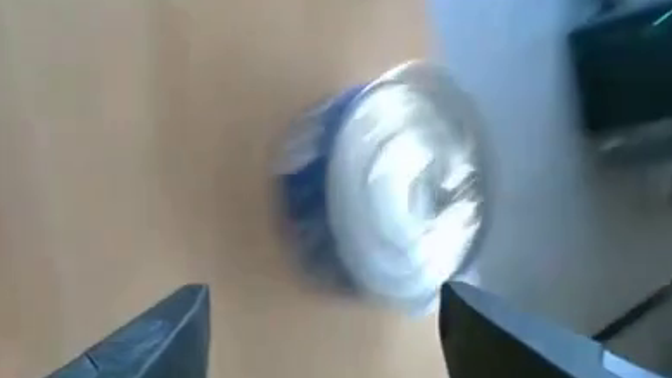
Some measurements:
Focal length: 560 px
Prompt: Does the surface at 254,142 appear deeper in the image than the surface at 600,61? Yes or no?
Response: no

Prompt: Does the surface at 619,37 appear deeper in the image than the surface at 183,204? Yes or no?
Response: yes

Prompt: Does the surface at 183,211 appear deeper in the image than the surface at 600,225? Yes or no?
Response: no

